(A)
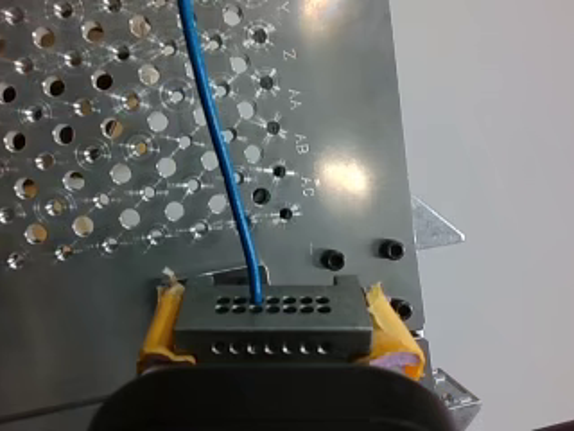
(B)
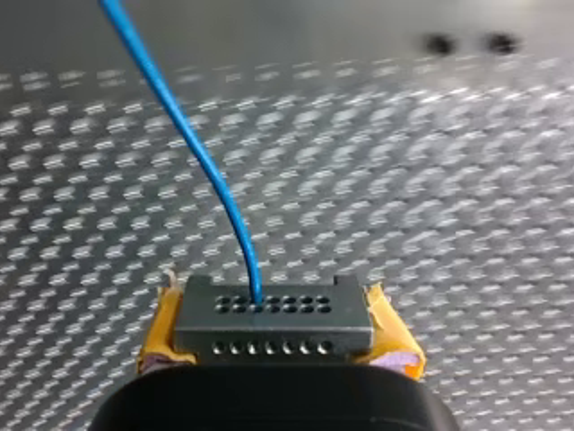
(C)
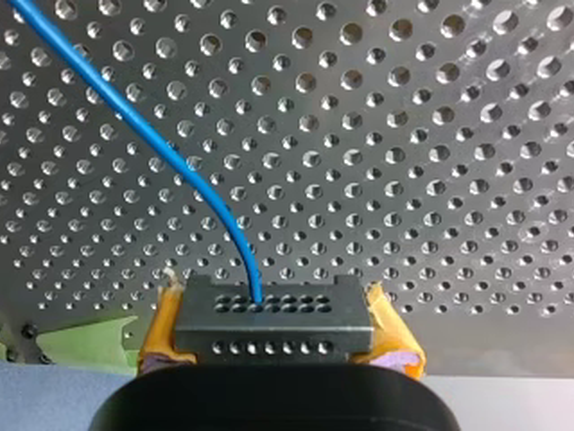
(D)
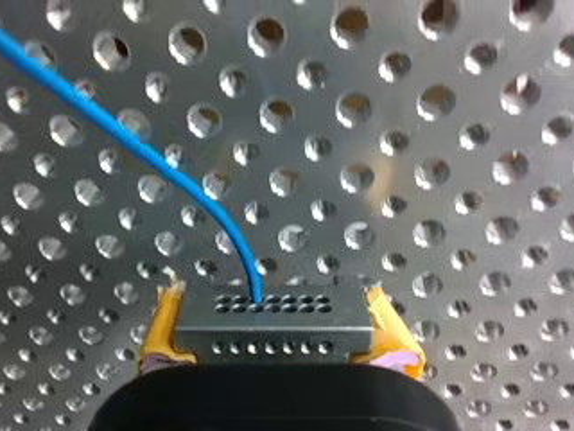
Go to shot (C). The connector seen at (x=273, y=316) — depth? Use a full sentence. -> The camera is separated from the connector seen at (x=273, y=316) by 123 millimeters.
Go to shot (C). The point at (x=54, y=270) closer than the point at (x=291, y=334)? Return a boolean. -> false
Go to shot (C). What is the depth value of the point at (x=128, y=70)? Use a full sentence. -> Relative to the camera, the point at (x=128, y=70) sits at a depth of 248 millimeters.
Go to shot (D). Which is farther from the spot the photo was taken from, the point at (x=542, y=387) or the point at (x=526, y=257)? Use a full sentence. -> Looking at the point at (x=542, y=387) and the point at (x=526, y=257), the one further back is the point at (x=542, y=387).
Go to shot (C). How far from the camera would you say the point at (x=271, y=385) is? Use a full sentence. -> From where the picture was taken, the point at (x=271, y=385) is about 87 millimeters away.
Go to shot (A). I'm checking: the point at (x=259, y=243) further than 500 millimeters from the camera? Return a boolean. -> false
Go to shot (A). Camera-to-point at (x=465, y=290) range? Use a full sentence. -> The point at (x=465, y=290) sits 315 millimeters from the camera.
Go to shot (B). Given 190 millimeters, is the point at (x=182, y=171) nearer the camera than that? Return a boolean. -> false
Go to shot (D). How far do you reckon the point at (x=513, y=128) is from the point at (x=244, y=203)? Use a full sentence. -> Going straight from the point at (x=513, y=128) to the point at (x=244, y=203) covers 76 millimeters.
